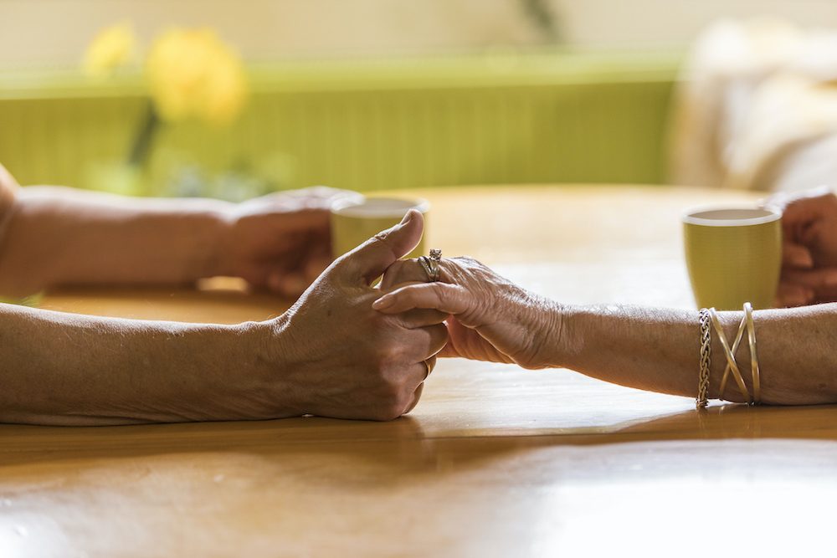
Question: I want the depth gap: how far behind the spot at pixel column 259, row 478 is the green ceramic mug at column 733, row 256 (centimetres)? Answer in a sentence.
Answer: It's 24.6 centimeters deeper.

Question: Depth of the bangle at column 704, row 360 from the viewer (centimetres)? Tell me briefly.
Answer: 105.9 centimeters, roughly.

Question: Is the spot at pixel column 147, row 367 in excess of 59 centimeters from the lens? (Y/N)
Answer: Y

